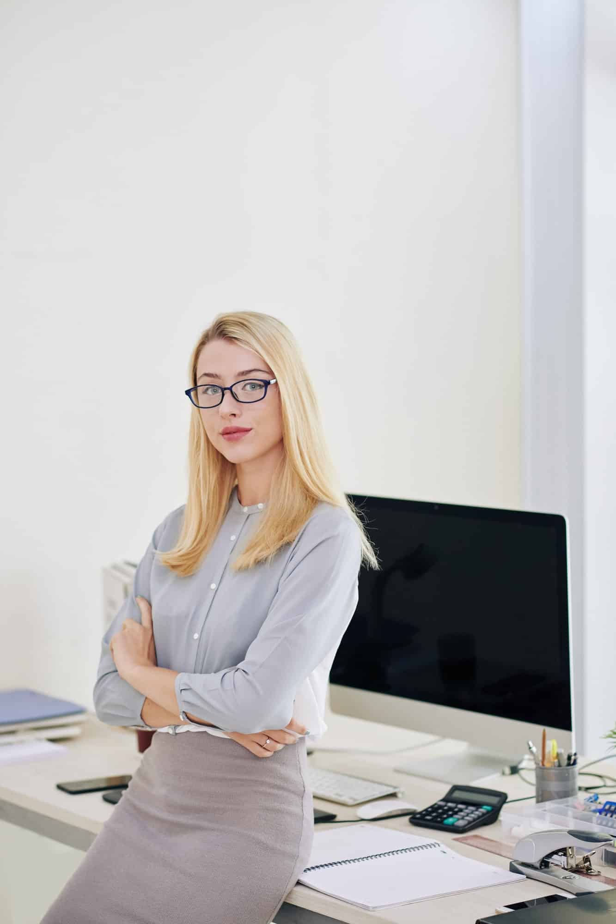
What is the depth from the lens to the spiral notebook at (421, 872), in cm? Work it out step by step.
Edges: (314, 833), (516, 880)
Physical size across the view ≈ 33.4 cm
Size in the image = √((516 - 314)² + (880 - 833)²) = 207 px
Focal length ≈ 2040 px
Depth = focal length × physical size / size in the image = 2040 × 33.4 / 207 = 329.2 cm
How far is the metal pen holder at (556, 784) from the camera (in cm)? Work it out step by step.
Edges: (535, 784), (577, 784)
Physical size across the view ≈ 7.4 cm
Size in the image = 577 - 535 = 42 px
Depth = focal length × physical size / size in the image = 2040 × 7.4 / 42 = 359.4 cm
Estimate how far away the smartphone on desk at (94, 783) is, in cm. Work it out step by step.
Edges: (56, 788), (131, 779)
Physical size across the view ≈ 13.7 cm
Size in the image = √((131 - 56)² + (788 - 779)²) = 76 px
Depth = focal length × physical size / size in the image = 2040 × 13.7 / 76 = 367.7 cm
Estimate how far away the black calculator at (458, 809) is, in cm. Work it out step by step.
Edges: (409, 821), (506, 794)
Physical size across the view ≈ 17.5 cm
Size in the image = √((506 - 409)² + (821 - 794)²) = 101 px
Depth = focal length × physical size / size in the image = 2040 × 17.5 / 101 = 353.5 cm
